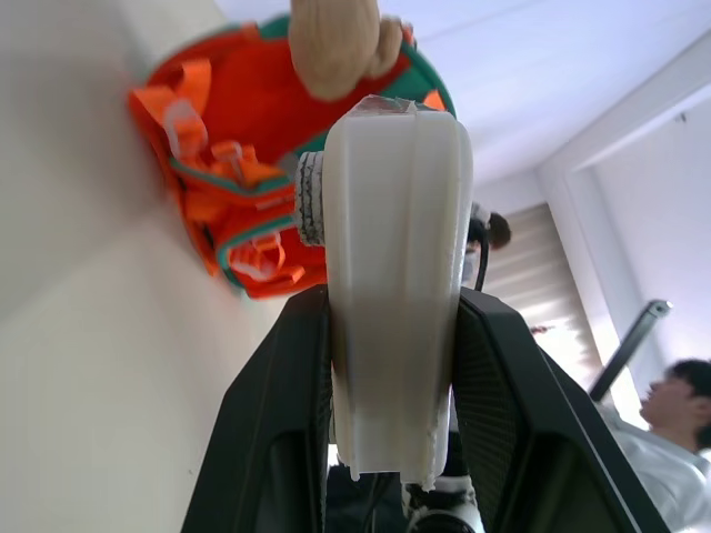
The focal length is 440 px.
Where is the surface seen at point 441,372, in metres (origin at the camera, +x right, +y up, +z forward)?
(0.017, -0.021, 0.088)

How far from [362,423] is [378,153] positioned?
5.8cm

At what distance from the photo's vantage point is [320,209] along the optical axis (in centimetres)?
9.0

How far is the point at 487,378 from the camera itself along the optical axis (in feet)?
0.23

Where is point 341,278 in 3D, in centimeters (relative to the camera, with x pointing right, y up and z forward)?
(-0.3, -0.2, 8.3)

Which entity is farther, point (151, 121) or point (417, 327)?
point (151, 121)

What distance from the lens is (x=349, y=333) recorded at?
0.280 feet

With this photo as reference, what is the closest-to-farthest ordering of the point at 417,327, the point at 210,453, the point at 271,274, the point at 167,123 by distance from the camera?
1. the point at 210,453
2. the point at 417,327
3. the point at 167,123
4. the point at 271,274

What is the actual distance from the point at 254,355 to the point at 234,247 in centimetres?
26.4

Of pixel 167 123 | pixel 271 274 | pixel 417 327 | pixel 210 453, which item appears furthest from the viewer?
pixel 271 274

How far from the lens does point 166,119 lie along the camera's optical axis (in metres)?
0.26

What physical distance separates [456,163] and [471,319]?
2.8 centimetres

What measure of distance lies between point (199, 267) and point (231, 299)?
6.1cm

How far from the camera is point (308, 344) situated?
0.07m

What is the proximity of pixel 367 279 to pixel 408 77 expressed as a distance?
0.26 metres

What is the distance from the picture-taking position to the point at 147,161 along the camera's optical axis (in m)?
0.28

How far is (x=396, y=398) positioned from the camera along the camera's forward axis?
92 mm

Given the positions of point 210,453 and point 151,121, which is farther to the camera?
point 151,121

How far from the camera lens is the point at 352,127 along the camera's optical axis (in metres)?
0.08

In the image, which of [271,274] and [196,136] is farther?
[271,274]

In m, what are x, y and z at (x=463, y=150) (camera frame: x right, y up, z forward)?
(0.020, 0.022, 0.079)

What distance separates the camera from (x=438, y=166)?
7.9cm
